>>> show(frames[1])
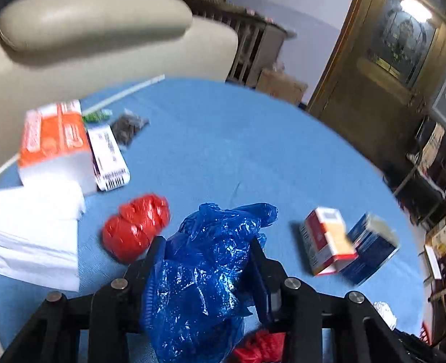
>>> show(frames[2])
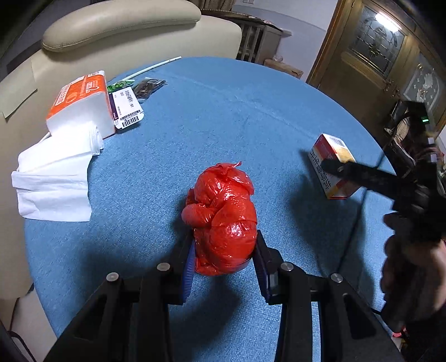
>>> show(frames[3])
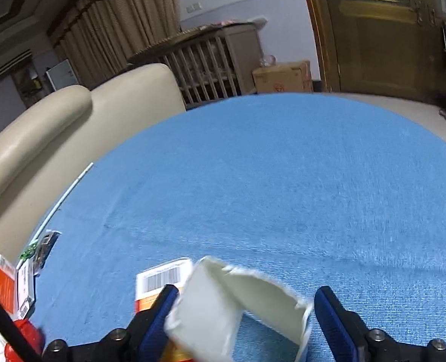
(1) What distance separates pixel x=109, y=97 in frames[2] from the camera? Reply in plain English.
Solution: That's 21.8 cm.
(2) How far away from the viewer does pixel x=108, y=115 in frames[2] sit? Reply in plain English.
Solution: 16.6 cm from the camera.
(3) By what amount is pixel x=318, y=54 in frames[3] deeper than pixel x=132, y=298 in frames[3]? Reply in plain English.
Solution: Pixel x=318, y=54 in frames[3] sits 173.3 cm further back.
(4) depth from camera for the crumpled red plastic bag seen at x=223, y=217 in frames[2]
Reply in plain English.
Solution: Approximately 9.2 cm.
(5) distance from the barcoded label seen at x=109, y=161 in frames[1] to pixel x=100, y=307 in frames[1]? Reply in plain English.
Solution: About 25.0 cm apart.
